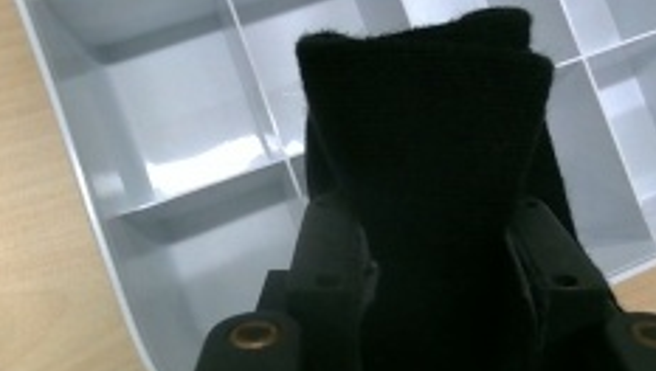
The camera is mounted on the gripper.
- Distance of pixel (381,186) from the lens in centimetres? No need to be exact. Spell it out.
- Nine centimetres.
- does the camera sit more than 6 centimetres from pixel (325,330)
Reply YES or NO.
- YES.
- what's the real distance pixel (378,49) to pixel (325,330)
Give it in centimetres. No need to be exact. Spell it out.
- Four centimetres.
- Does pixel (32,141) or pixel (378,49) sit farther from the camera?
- Pixel (32,141).
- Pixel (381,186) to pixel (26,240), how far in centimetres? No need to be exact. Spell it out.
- Twenty-one centimetres.
